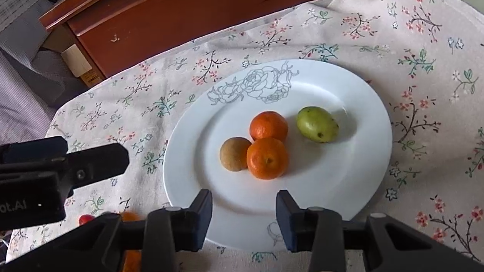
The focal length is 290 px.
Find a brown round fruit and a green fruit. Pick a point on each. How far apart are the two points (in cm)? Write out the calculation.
Brown round fruit: at (235, 153), depth ≈ 23.2 cm
Green fruit: at (317, 125), depth ≈ 22.1 cm
Difference across the image ≈ 6.9 cm
Depth difference = 23.2 − 22.1 = 1.1 cm
Distance = √(difference across the image² + depth difference²) = √(6.9² + 1.1²) = 7.0 cm
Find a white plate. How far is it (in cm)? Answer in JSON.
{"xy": [358, 163], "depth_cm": 20.6}
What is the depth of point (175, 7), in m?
0.36
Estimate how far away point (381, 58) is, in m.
0.27
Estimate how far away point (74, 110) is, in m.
0.43
